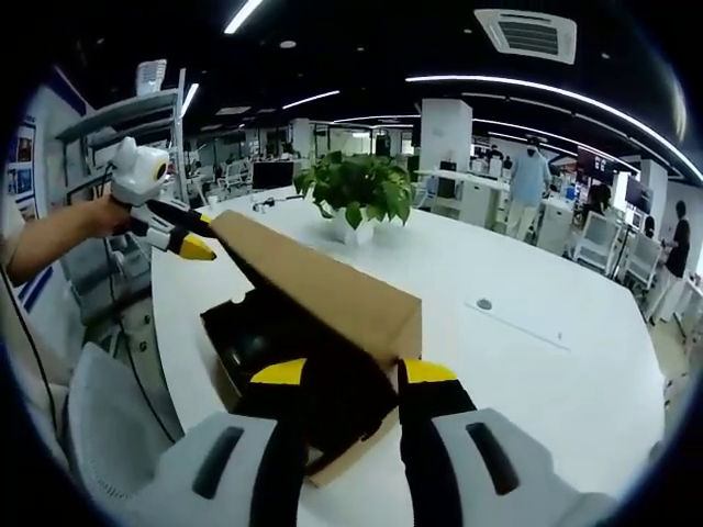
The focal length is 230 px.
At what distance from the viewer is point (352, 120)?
18.519 feet

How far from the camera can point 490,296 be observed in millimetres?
489

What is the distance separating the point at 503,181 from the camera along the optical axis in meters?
4.065

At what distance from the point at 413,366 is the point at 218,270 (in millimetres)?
651

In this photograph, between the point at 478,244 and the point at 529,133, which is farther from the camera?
the point at 529,133

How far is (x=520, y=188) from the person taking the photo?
1.992 meters

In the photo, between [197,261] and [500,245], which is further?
[500,245]

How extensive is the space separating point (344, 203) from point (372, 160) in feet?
0.485

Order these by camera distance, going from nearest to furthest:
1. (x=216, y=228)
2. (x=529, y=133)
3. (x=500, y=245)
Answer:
(x=216, y=228), (x=500, y=245), (x=529, y=133)

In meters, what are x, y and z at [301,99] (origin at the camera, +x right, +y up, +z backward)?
(-1.318, 4.133, -4.840)

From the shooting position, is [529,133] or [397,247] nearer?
[397,247]

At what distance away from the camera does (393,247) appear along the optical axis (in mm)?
738

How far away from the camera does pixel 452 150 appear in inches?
187.28

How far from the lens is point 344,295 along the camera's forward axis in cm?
12.8

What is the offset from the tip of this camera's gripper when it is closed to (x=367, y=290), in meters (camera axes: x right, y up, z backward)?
(-0.003, 0.038, -0.001)

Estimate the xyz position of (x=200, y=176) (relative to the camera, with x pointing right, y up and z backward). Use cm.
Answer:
(-373.9, 204.4, -453.5)

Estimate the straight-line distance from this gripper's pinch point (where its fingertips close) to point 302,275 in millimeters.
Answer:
66

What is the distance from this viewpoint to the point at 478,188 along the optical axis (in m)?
2.639

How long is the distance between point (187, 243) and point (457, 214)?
410.4cm

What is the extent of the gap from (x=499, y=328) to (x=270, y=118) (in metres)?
7.163

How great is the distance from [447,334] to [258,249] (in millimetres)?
366

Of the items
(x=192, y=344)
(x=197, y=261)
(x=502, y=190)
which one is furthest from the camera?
(x=502, y=190)

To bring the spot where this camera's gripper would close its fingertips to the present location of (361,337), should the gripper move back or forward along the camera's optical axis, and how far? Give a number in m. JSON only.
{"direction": "back", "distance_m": 0.023}

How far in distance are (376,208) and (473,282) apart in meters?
0.340

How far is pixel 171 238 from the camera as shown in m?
0.192

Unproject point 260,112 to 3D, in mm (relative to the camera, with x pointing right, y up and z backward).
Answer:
(-2623, 4203, -5280)

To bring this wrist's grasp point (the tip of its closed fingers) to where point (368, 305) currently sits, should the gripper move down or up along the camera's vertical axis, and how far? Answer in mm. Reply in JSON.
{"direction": "up", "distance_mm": 31}
